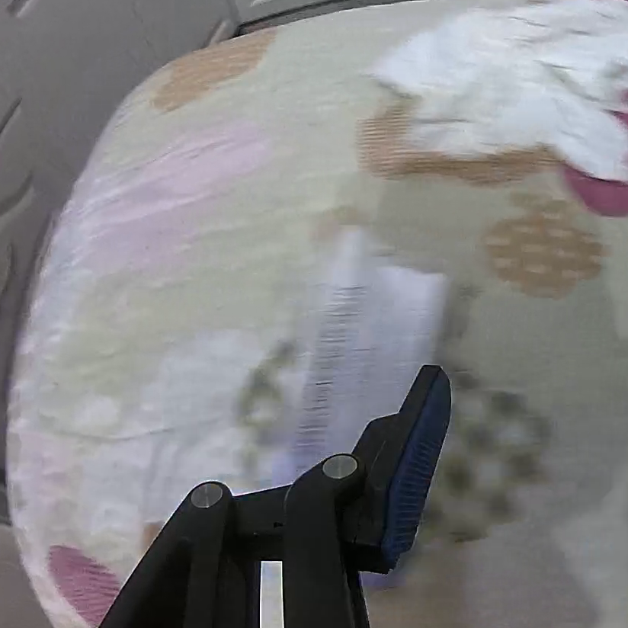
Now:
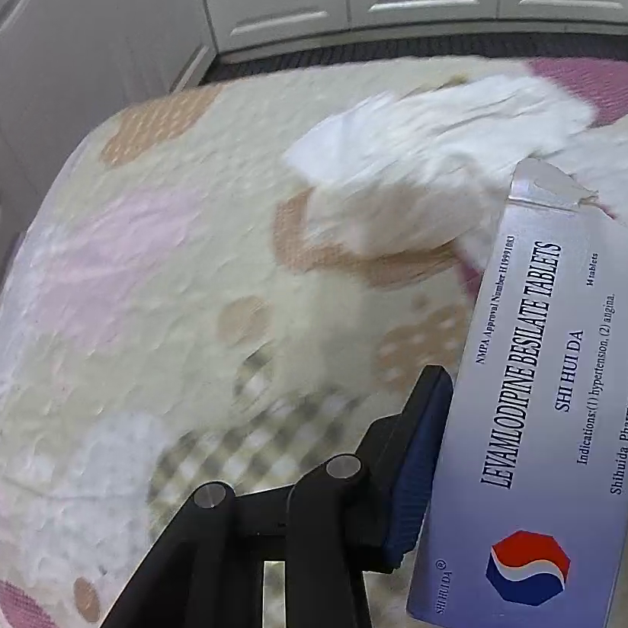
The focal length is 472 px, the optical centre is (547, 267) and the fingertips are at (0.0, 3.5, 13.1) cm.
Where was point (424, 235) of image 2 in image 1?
[522, 137]
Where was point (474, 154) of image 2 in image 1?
[562, 64]
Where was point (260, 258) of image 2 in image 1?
[349, 170]
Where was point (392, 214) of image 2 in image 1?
[490, 118]
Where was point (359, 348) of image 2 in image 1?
[468, 242]
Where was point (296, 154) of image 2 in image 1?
[385, 67]
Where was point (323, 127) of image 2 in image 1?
[411, 43]
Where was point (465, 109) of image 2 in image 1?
[550, 24]
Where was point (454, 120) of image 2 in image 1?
[541, 34]
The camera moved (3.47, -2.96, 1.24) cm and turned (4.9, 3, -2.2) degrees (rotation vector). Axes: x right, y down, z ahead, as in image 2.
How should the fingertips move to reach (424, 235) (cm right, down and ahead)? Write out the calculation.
In image 1: (522, 137)
Lens distortion: small
Without the rotation = (522, 137) rotated by (-4.9, -3, 2.2) degrees = (502, 178)
Parallax in x = 502 - 424 = 78 px
Pixels from centre = 502 - 547 = -45 px
Depth = (focal length × move right - pixels from centre × move ahead) / parallax = (472 × 3.47 - (-45) × 1.24) / 78 = (1637.84 - (-55.8)) / 78 = 1693.64 / 78 = 21.7 cm
Right of the camera = (x - centre x) × depth / focal length = (424 - 547) × 21.7 / 472 = -5.7 cm
Down from the camera = (y - centre y) × depth / focal length = (235 - 267) × 21.7 / 472 = -1.5 cm
From the fingertips = (right, down, depth) - fingertips = (-5.7, -1.5, 21.7) - (0.0, 3.5, 13.1) = (-5.7, -5.0, 8.6) cm
Between the fingers? no
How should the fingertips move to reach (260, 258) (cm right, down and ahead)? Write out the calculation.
In image 1: (349, 170)
Lens distortion: too large to triangulate
Depth by eye ≈ 20.6 cm
Right of the camera ≈ -14.5 cm
Down from the camera ≈ -0.5 cm
From the fingertips = (right, down, depth) - fingertips = (-14.5, -0.5, 20.6) - (0.0, 3.5, 13.1) = (-14.5, -4.0, 7.5) cm
Between the fingers? no
